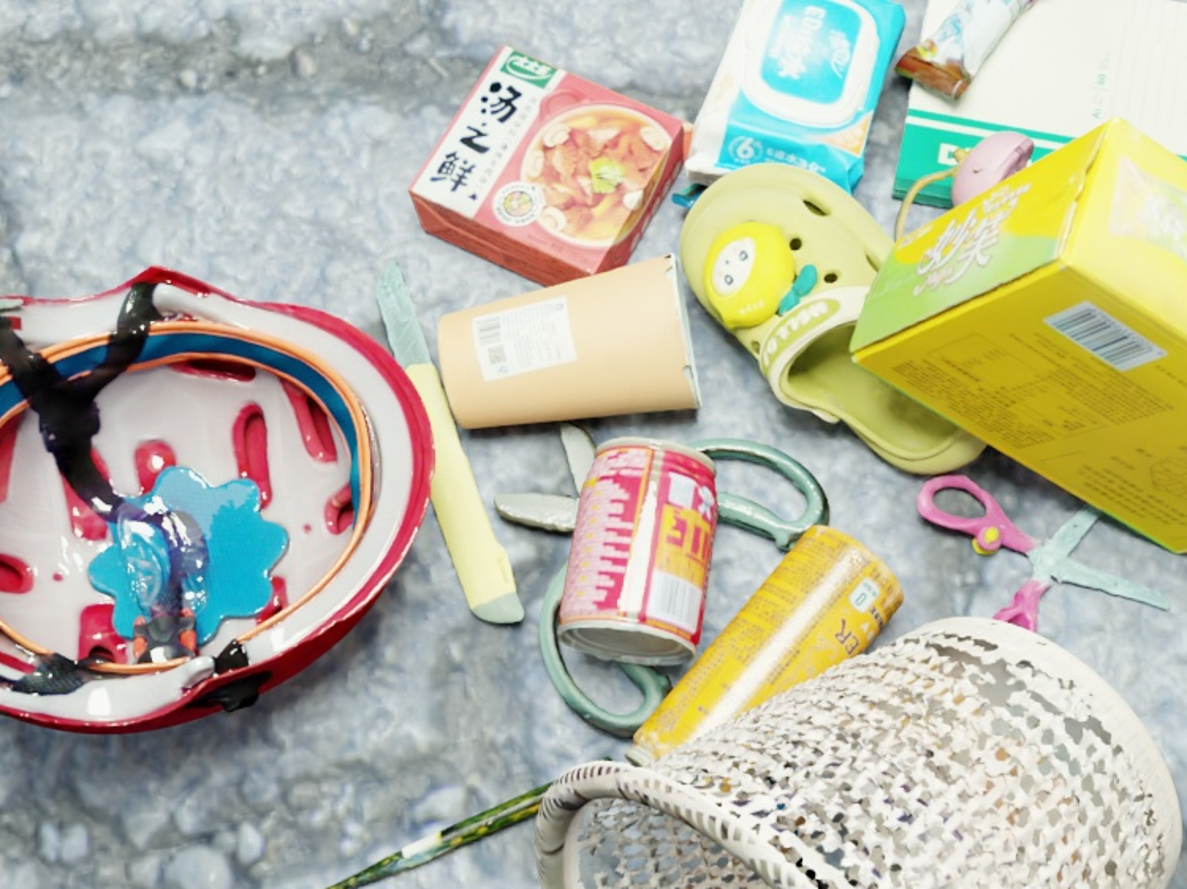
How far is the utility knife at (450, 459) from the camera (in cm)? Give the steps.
Opposite edges: (379, 279), (507, 625)
Actual size across the view ≈ 19.0 cm
Size in the image = √((507 − 379)² + (625 − 279)²) = 369 px
Focal length ≈ 1450 px
Distance = focal length × actual size / size in the image = 1450 × 19.0 / 369 = 74.7 cm
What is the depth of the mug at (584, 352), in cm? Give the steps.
Opposite edges: (438, 367), (690, 331)
Actual size across the view ≈ 12.9 cm
Size in the image = √((690 − 438)² + (367 − 331)²) = 255 px
Distance = focal length × actual size / size in the image = 1450 × 12.9 / 255 = 73.4 cm
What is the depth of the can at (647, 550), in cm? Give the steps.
Opposite edges: (655, 439), (624, 662)
Actual size across the view ≈ 10.6 cm
Size in the image = √((655 − 624)² + (662 − 439)²) = 225 px
Distance = focal length × actual size / size in the image = 1450 × 10.6 / 225 = 68.3 cm
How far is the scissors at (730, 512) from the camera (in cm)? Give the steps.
Opposite edges: (786, 454), (561, 700)
Actual size across the view ≈ 16.5 cm
Size in the image = √((786 − 561)² + (700 − 454)²) = 333 px
Distance = focal length × actual size / size in the image = 1450 × 16.5 / 333 = 71.8 cm
